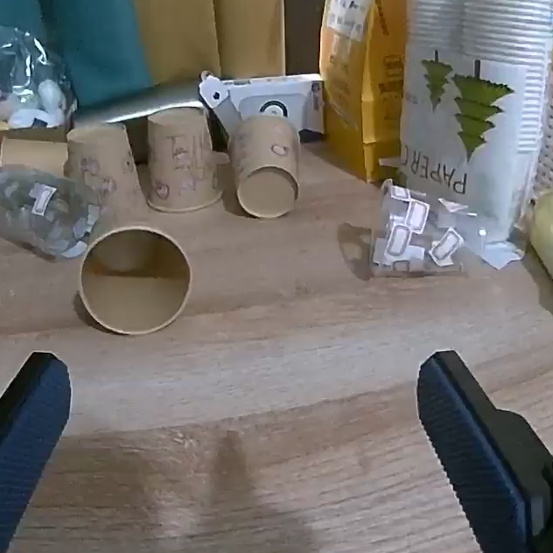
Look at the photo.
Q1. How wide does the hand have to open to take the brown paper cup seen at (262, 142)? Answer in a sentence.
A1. My estimate is 2.1 in.

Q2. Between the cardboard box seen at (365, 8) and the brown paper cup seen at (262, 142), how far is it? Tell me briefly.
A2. Roughly 6.4 in in a straight line.

